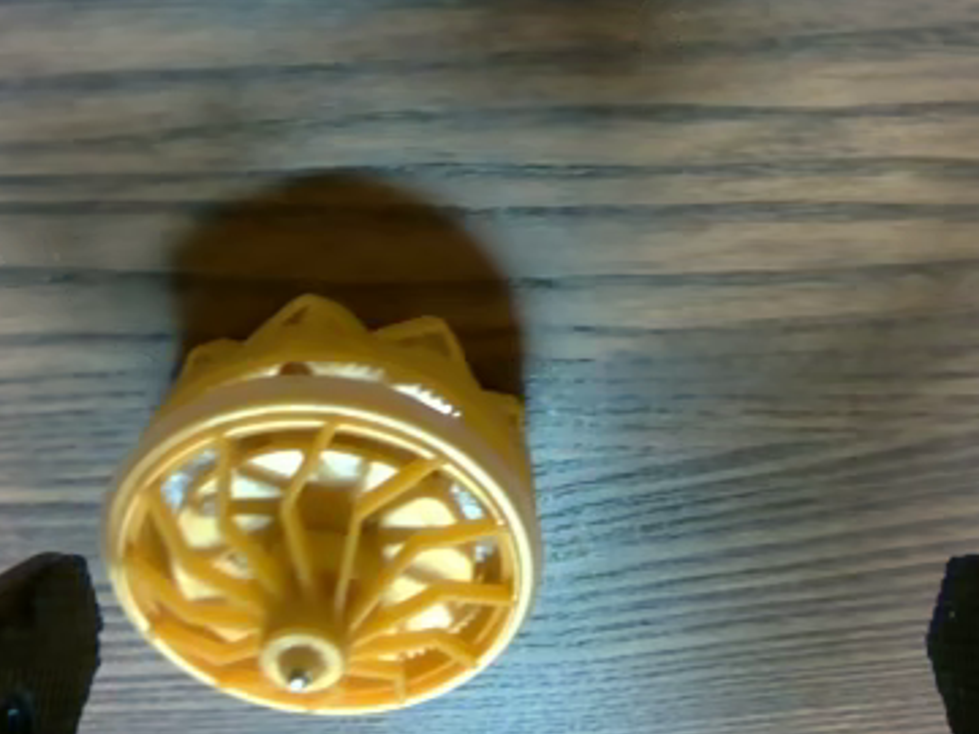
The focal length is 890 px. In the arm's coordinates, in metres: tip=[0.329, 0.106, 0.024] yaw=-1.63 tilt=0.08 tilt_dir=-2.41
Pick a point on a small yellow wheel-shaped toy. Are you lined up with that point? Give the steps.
Small yellow wheel-shaped toy: pixel (324, 526)
Where the gripper would land: (495, 552)
Error right in the image ≈ -0.019 m
Error up in the image ≈ 0.005 m
Image right, in the arm's axes = (cos(yaw), sin(yaw)) = (cos(-1.63), sin(-1.63)) = (-0.059, -0.998)
Image up, in the arm's axes = (-sin(yaw), cos(yaw)) = (0.998, -0.059)
Move = error right * image right + error up * image up = -0.019 * (-0.059, -0.998) + 0.005 * (0.998, -0.059) = (0.006, 0.019) m
Target = tip + move = (0.329, 0.106) + (0.006, 0.019) = (0.335, 0.125) m
Distance to move = sqrt(0.006^2 + 0.019^2) = 0.01992 m
Lined up (within 0.02 m)? 0.01992 < 0.02, so yes
